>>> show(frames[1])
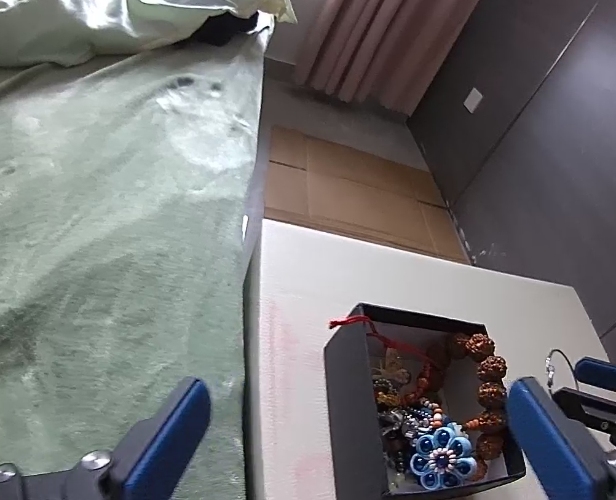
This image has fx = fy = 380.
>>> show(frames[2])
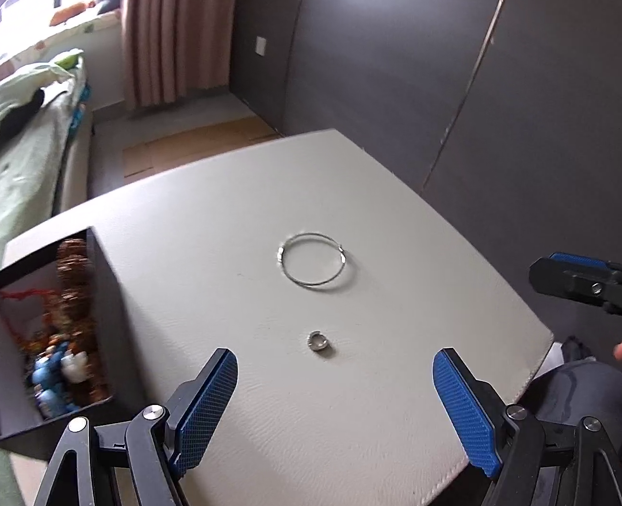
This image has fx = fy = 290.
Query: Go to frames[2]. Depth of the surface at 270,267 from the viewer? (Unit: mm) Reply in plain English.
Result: I'd say 217 millimetres.
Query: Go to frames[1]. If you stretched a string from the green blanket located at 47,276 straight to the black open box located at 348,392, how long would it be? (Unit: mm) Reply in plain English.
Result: Straight line: 213 millimetres.
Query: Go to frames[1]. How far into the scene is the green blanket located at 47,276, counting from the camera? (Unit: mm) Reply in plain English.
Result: I'd estimate 215 millimetres.
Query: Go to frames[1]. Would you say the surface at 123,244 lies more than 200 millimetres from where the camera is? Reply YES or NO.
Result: YES
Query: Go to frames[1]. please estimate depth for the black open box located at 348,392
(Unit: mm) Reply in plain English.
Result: The camera is 203 millimetres from the black open box located at 348,392.
